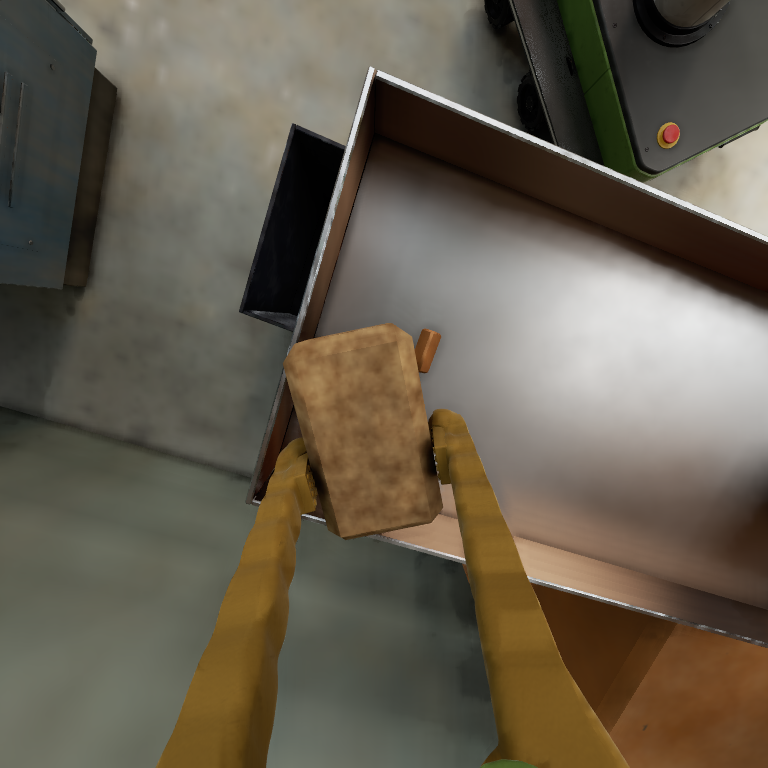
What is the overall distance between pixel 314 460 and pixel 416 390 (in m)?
0.055

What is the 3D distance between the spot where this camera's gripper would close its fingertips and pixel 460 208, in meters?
0.161

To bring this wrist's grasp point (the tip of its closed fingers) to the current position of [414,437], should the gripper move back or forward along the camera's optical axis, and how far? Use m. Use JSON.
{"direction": "back", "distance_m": 0.035}

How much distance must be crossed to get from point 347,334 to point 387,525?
0.087 metres

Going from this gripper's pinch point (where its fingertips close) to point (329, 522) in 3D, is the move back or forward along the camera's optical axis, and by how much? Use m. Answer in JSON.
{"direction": "back", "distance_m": 0.023}

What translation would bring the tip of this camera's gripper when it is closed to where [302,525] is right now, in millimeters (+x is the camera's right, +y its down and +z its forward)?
(-227, 369, 728)

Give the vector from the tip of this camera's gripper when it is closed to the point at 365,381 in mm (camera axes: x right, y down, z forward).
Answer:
(-2, -35, -41)

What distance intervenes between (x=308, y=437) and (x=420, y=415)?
0.050 meters

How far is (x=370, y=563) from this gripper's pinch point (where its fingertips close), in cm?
81.1

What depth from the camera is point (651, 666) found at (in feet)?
1.042

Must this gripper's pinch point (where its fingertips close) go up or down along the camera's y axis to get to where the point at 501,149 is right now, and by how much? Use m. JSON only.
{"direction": "up", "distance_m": 0.159}

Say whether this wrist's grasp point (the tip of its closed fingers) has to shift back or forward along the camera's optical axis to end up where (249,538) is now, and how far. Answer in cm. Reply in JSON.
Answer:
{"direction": "back", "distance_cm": 7.2}

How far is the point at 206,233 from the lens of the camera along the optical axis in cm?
88.3

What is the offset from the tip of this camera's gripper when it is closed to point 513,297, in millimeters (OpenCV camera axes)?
(94, -93, 47)

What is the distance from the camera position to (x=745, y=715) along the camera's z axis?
1.101 feet

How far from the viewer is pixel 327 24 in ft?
2.614

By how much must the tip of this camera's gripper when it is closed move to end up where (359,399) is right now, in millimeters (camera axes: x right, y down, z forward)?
(-5, -27, -39)

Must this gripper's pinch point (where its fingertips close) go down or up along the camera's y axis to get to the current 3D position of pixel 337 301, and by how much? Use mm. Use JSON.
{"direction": "up", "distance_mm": 89}

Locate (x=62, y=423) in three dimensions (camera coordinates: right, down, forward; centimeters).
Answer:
(-99.4, 12.2, 97.6)

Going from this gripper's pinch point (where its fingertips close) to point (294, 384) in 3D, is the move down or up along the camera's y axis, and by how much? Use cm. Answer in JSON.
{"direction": "up", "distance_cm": 3.3}
